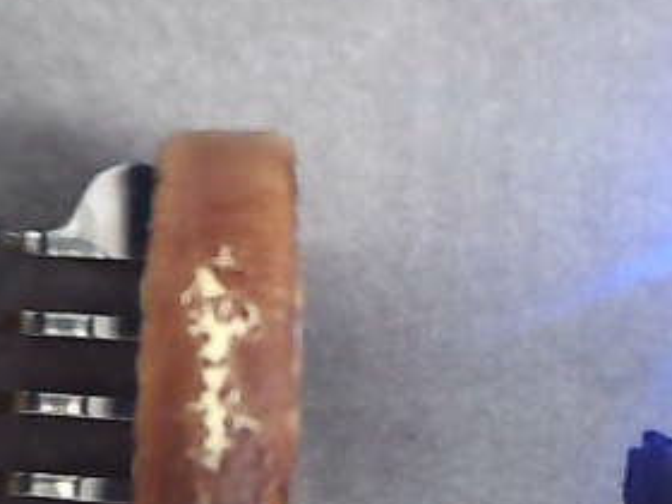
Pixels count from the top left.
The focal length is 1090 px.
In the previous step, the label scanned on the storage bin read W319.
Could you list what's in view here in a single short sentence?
There is a long brown piece with pale patches, shiny metal parts with dark bars at the left, and a blue object in the bottom right corner.
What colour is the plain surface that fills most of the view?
The surface is grey.
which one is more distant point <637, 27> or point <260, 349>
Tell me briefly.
Probably point <637, 27>.
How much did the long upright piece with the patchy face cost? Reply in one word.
Unknown
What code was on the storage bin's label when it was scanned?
It was W319.
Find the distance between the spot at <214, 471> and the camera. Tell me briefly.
Close to 11.5 cm.
